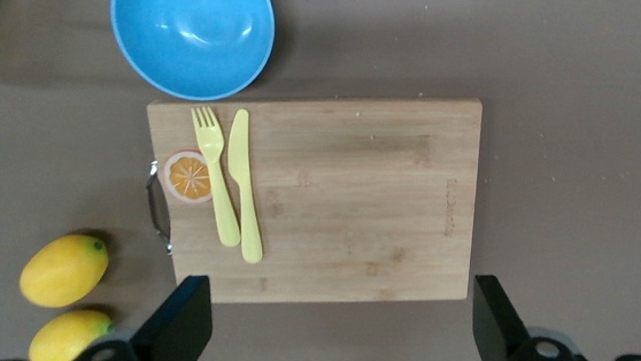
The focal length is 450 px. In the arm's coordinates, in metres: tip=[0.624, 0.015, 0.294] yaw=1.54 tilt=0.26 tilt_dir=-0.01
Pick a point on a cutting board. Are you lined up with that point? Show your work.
Cutting board: at (363, 183)
Going straight down, the gripper lands at: (358, 78)
Gap right in the picture: about 0.002 m
Gap up in the picture: about -0.106 m
Picture right, in the arm's axes = (cos(yaw), sin(yaw)) = (cos(1.54), sin(1.54)) = (0.031, 1.000)
Picture up, in the arm's axes = (-sin(yaw), cos(yaw)) = (-1.000, 0.031)
Move = gap right * picture right + gap up * picture up = 0.002 * (0.031, 1.000) + (-0.106) * (-1.000, 0.031) = (0.106, -0.001) m
Target = tip + move = (0.624, 0.015) + (0.106, -0.001) = (0.730, 0.014) m
Distance to move = sqrt(0.106^2 + (-0.001)^2) = 0.106 m
Lined up (within 0.02 m)? 0.106 >= 0.02, so no
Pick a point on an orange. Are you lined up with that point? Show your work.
Orange: at (185, 171)
Going straight down, the gripper lands at: (358, 78)
Gap right in the picture: about -0.176 m
Gap up in the picture: about -0.085 m
Picture right, in the arm's axes = (cos(yaw), sin(yaw)) = (cos(1.54), sin(1.54)) = (0.031, 1.000)
Picture up, in the arm's axes = (-sin(yaw), cos(yaw)) = (-1.000, 0.031)
Move = gap right * picture right + gap up * picture up = -0.176 * (0.031, 1.000) + (-0.085) * (-1.000, 0.031) = (0.080, -0.179) m
Target = tip + move = (0.624, 0.015) + (0.080, -0.179) = (0.704, -0.164) m
Distance to move = sqrt(0.080^2 + (-0.179)^2) = 0.196 m
Lined up (within 0.02 m)? 0.196 >= 0.02, so no
